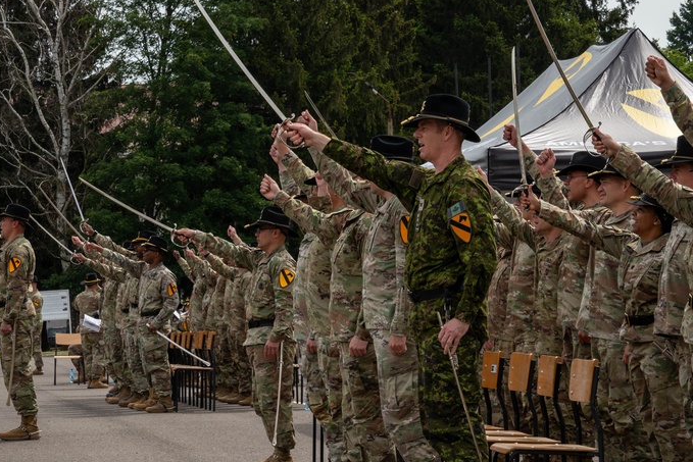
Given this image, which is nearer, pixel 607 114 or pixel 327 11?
pixel 607 114

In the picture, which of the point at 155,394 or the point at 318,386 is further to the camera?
the point at 155,394

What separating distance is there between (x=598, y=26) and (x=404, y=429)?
49.2 meters

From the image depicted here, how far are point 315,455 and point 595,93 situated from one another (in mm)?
7528

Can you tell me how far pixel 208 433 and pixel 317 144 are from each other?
8.58 meters

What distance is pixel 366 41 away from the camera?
4877cm

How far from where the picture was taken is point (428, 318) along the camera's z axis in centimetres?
725

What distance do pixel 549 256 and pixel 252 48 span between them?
113 feet

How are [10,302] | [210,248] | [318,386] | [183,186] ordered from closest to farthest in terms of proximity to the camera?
1. [318,386]
2. [10,302]
3. [210,248]
4. [183,186]

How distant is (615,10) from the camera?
182ft

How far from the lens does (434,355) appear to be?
7.21 meters

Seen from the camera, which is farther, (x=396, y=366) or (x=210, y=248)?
(x=210, y=248)

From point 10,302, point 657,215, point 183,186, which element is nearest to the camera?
point 657,215

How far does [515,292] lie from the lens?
11.6 m

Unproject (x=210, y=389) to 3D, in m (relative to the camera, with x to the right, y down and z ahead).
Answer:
(-1.97, 2.30, 18.84)

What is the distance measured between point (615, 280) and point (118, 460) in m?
5.35

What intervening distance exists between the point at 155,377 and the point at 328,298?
9029 mm

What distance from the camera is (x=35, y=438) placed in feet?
46.9

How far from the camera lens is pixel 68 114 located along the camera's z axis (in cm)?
4747

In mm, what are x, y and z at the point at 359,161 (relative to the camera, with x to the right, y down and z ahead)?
(73, -382, 7098)

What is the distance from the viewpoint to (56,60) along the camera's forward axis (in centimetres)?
4542

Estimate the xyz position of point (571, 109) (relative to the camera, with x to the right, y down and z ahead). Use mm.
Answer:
(2982, -1612, 17088)

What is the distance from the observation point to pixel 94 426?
16.1 metres
